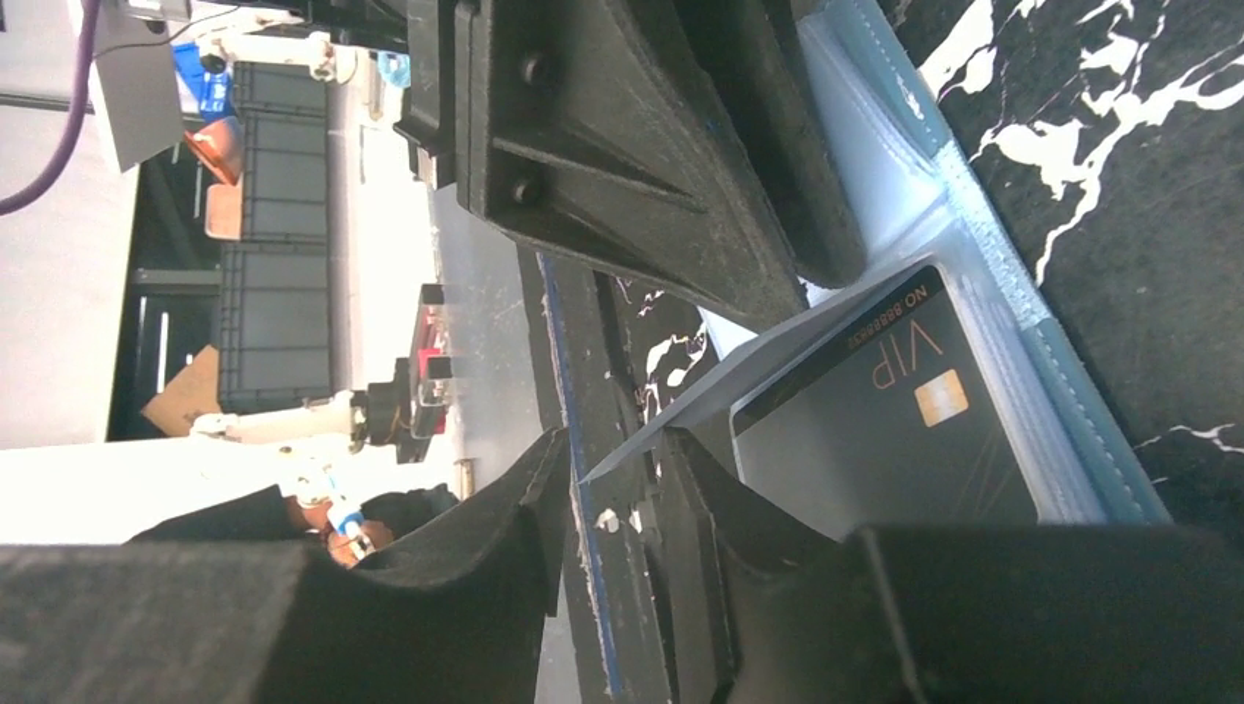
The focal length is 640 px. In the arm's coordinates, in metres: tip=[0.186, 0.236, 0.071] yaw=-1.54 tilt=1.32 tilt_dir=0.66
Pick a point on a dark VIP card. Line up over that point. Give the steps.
Dark VIP card: at (870, 439)
Where the gripper would land: (824, 428)
Offset right in the picture: about 0.016 m
Offset up in the picture: about -0.001 m
Picture right, in the arm's axes = (cos(yaw), sin(yaw)) = (cos(-1.54), sin(-1.54)) = (0.031, -1.000)
Picture up, in the arm's axes = (-sin(yaw), cos(yaw)) = (1.000, 0.031)
Move = offset right * picture right + offset up * picture up = 0.016 * (0.031, -1.000) + (-0.001) * (1.000, 0.031) = (-0.001, -0.016) m
New position = tip + move = (0.186, 0.236) + (-0.001, -0.016) = (0.185, 0.220) m
Length of the move = sqrt((-0.001)^2 + (-0.016)^2) = 0.016 m
Lined up to begin with (within 0.02 m)? 0.016 < 0.02, so yes
